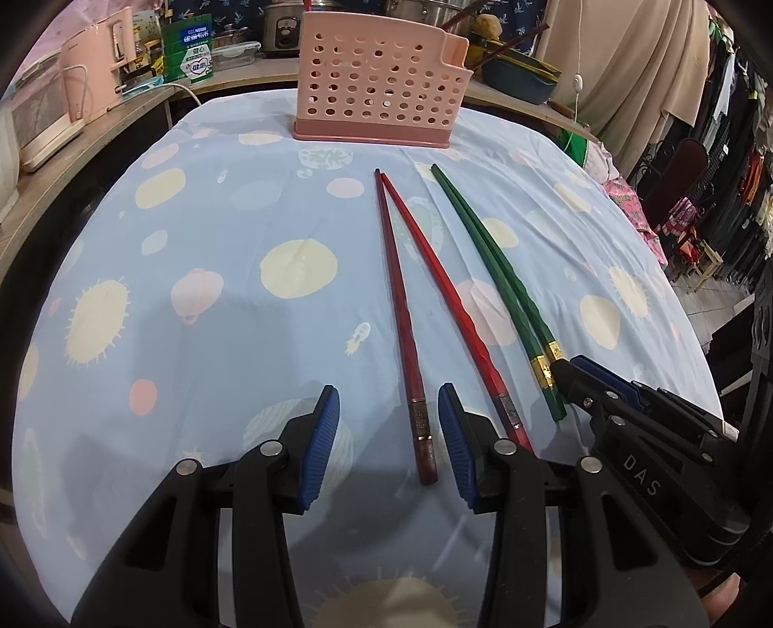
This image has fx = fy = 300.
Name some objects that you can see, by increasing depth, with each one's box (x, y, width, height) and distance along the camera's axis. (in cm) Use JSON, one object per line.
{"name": "dark red chopstick", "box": [375, 169, 63, 316], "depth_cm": 12.5}
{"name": "dark red chopstick", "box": [380, 173, 153, 278], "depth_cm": 13.3}
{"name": "green chopstick", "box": [431, 164, 135, 257], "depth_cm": 16.6}
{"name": "pink plastic basket", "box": [293, 12, 179, 136], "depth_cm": 22.2}
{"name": "dark blue bowl", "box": [481, 58, 76, 47], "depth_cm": 55.2}

